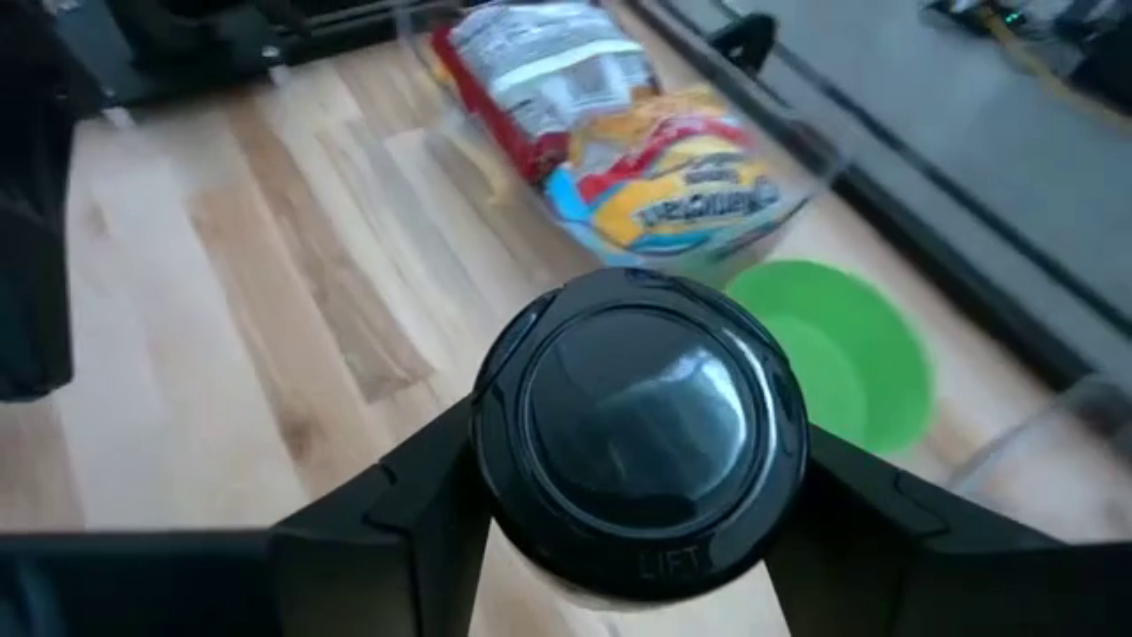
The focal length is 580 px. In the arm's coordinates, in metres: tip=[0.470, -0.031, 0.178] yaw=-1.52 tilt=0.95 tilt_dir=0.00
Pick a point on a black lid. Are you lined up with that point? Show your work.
Black lid: at (641, 425)
Where the gripper would land if lowered vertically: (622, 417)
Error right in the image: about -0.003 m
Error up in the image: about -0.016 m
Image right, in the arm's axes = (cos(yaw), sin(yaw)) = (cos(-1.52), sin(-1.52)) = (0.051, -0.999)
Image up, in the arm's axes = (-sin(yaw), cos(yaw)) = (0.999, 0.051)
Move = error right * image right + error up * image up = -0.003 * (0.051, -0.999) + (-0.016) * (0.999, 0.051) = (-0.016, 0.002) m
Target = tip + move = (0.470, -0.031) + (-0.016, 0.002) = (0.454, -0.029) m
Distance to move = sqrt((-0.016)^2 + 0.002^2) = 0.016 m
Lined up (within 0.02 m)? 0.016 < 0.02, so yes
